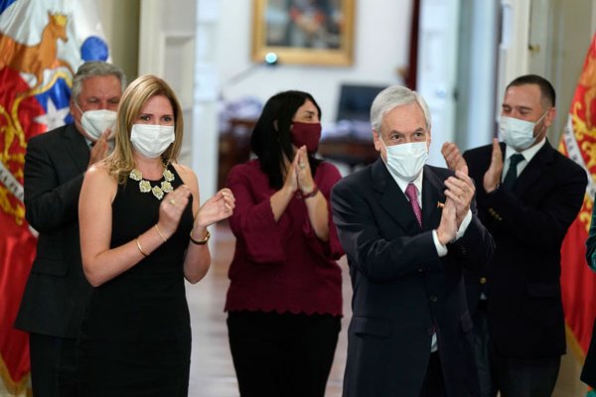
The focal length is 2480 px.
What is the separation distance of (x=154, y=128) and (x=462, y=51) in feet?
58.2

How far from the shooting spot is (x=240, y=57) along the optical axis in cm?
3598

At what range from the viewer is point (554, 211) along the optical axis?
9923 mm

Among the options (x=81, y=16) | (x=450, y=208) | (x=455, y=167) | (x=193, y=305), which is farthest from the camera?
(x=193, y=305)

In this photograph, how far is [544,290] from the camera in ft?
32.8

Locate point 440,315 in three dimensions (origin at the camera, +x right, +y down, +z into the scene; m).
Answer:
(0.45, 0.37, 7.88)

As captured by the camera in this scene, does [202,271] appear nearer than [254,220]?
Yes

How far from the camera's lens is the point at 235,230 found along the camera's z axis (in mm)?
10394

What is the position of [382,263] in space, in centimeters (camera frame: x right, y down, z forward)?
(26, 20, 765)

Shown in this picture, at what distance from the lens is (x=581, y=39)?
12.8 metres

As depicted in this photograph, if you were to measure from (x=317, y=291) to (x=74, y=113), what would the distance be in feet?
4.10

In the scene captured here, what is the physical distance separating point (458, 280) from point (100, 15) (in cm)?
578

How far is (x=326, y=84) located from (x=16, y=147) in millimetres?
24302

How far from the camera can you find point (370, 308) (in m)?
7.96

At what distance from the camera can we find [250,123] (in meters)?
32.1

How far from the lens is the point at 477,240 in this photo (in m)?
7.84

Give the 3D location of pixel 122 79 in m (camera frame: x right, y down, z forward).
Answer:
(-0.74, -0.50, 10.47)

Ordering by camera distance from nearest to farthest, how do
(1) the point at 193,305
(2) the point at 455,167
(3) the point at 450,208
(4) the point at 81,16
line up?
(3) the point at 450,208 < (2) the point at 455,167 < (4) the point at 81,16 < (1) the point at 193,305

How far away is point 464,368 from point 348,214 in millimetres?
631

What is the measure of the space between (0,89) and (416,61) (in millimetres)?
23488

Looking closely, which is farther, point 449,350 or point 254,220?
point 254,220

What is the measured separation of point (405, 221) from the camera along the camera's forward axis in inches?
313

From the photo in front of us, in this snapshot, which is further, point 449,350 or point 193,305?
point 193,305
